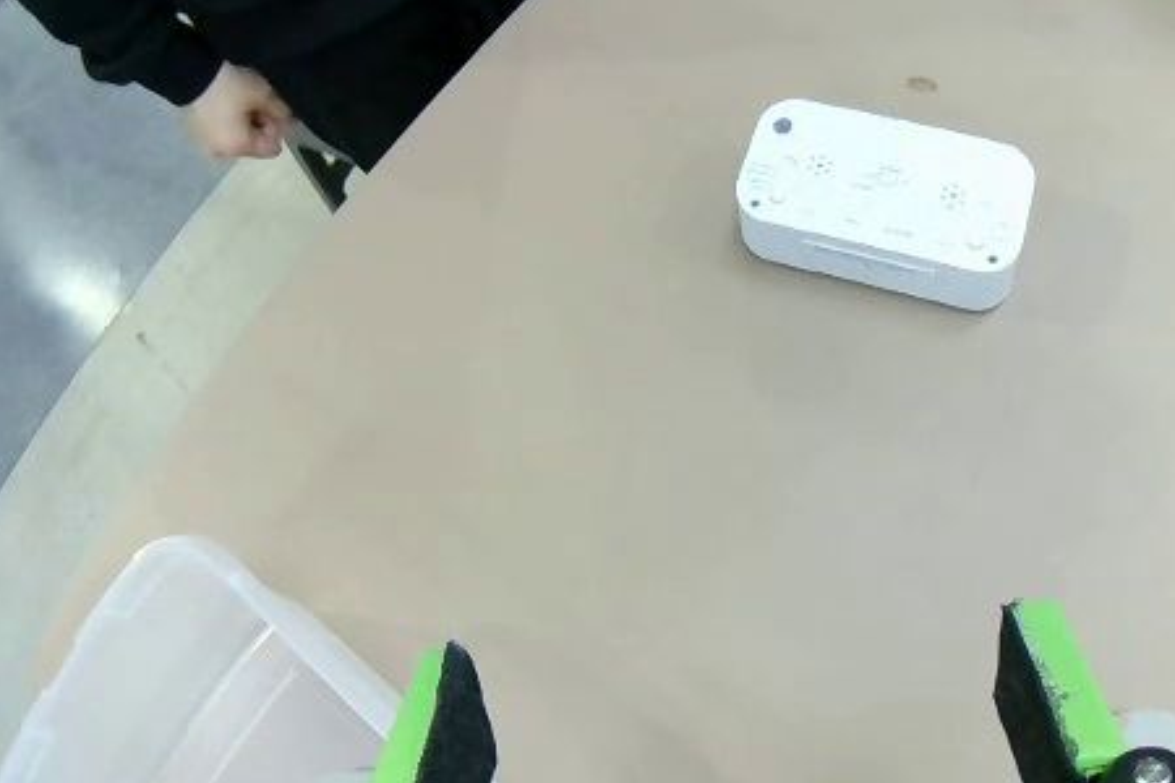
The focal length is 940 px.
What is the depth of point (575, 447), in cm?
45.9
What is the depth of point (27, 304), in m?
1.649
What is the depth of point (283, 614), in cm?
35.4
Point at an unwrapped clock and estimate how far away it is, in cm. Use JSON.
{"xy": [883, 204], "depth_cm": 42.3}
